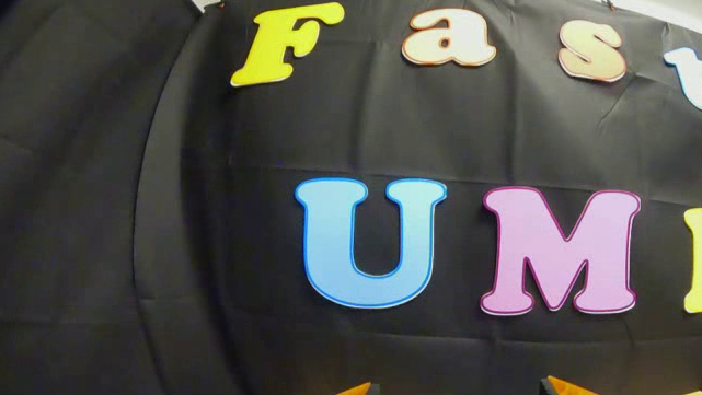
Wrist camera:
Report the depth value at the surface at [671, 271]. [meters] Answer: 0.504 m.
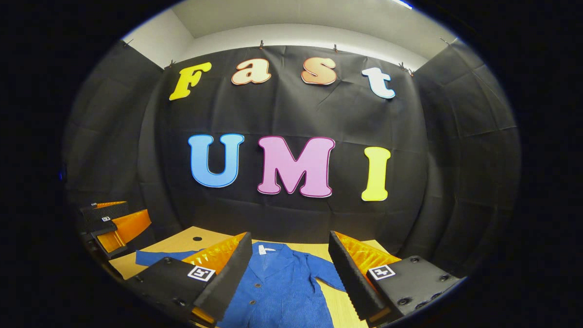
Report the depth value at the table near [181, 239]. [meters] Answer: 0.589 m.
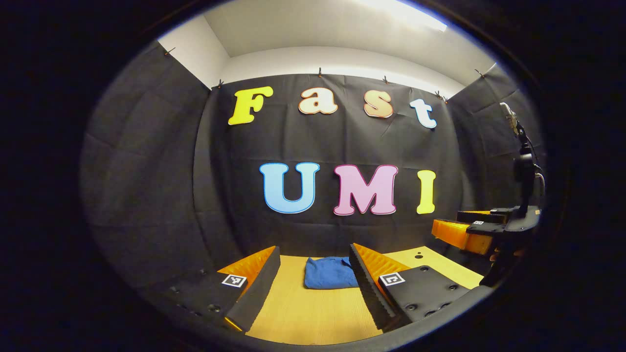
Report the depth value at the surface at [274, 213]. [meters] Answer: 0.846 m.
